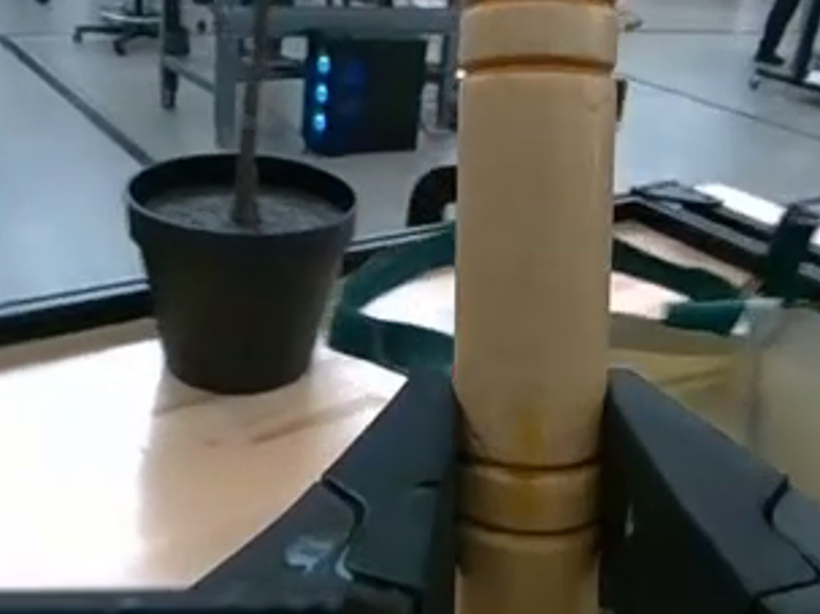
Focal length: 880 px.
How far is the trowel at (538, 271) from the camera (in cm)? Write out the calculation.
Actual size: about 1.7 cm
Edges: (455, 269), (609, 273)
Size in the image = sqrt((609 - 455)^2 + (273 - 269)^2) = 154 px
Distance = focal length * actual size / size in the image = 880 * 1.7 / 154 = 9.7 cm
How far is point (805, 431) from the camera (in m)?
0.28
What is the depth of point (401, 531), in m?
0.07
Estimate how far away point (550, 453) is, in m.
0.09
